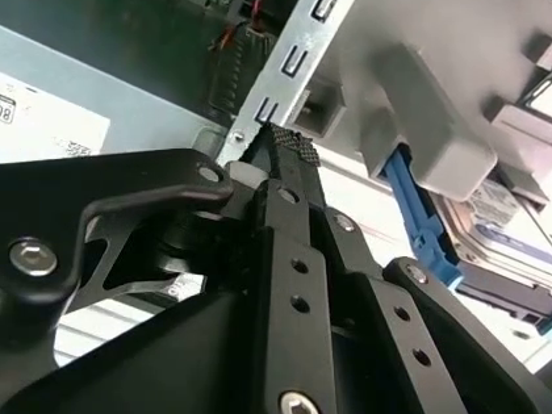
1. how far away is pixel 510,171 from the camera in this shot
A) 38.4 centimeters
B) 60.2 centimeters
A
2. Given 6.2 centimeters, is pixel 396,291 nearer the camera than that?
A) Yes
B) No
B
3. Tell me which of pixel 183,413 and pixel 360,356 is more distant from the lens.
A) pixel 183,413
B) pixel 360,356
B
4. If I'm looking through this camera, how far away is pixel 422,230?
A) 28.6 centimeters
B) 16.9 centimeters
A
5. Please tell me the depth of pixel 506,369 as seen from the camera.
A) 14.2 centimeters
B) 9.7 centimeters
B
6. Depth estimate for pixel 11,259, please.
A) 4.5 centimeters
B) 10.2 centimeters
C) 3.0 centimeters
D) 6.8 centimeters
D
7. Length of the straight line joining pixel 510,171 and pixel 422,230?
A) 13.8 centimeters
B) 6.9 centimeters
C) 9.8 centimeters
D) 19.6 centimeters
A
